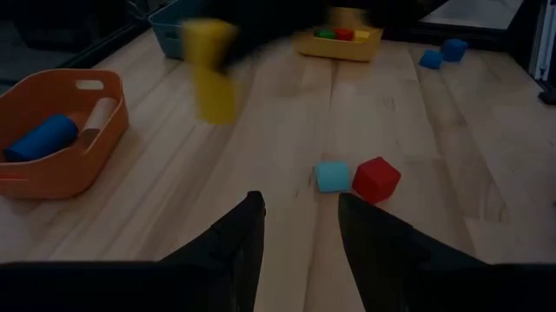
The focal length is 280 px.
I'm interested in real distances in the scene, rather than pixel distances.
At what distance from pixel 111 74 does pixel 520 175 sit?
0.468 meters

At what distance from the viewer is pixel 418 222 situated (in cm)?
25.5

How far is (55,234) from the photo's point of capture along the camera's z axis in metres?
0.236

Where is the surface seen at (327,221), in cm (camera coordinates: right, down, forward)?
(4.3, 5.6, 25.4)

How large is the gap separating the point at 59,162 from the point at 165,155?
0.094 m

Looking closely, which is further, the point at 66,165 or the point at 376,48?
the point at 376,48

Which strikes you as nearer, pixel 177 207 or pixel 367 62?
pixel 177 207

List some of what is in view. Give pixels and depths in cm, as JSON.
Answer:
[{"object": "orange bin", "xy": [52, 138], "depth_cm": 28.7}]

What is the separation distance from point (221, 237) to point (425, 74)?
19.49 inches

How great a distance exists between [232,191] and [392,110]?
0.249 m

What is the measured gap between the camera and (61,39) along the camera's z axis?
87.36 inches

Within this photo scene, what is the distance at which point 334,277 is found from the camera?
0.711ft

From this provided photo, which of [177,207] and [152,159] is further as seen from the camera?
[152,159]

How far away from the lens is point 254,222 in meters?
0.079

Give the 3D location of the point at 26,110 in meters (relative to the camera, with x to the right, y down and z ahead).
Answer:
(-0.271, -0.052, 0.297)

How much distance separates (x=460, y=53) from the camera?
491 millimetres

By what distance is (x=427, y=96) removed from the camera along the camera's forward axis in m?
0.415

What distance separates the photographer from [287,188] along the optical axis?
0.279m
